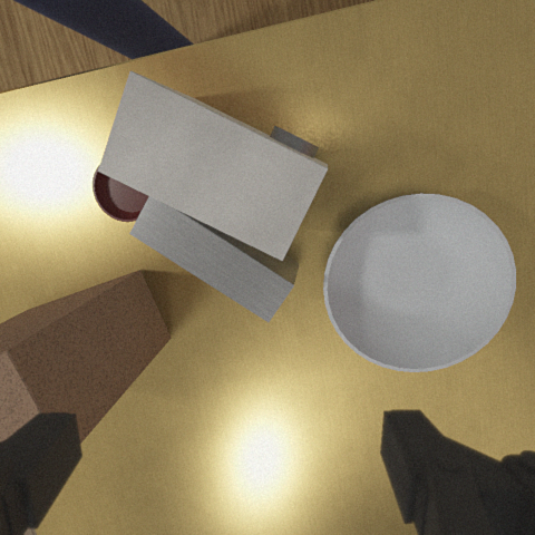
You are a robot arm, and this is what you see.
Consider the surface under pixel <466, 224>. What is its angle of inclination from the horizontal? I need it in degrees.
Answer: 50
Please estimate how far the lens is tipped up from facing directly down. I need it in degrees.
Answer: 17
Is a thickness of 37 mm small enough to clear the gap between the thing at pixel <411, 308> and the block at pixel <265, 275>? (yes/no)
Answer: No.
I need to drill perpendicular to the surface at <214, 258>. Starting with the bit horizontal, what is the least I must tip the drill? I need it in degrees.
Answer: 90
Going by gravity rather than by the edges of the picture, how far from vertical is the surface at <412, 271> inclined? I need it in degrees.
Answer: 90
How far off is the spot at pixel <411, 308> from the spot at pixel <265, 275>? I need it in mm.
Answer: 137
